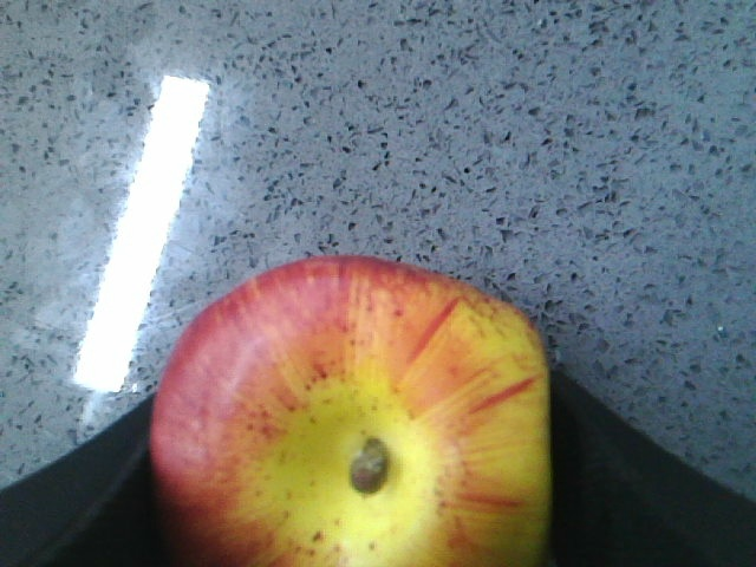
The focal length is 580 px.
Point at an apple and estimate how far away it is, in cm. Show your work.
Pixel: (350, 416)
Endpoints: (154, 411), (547, 411)
Apparent span = 547 - 154 = 393 px
Physical span ≈ 6.0 cm
Distance = focal length × physical span / apparent span = 580 × 6.0 / 393 = 8.9 cm
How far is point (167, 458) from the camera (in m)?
0.090
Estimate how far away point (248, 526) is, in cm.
8.5
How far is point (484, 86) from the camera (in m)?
0.158
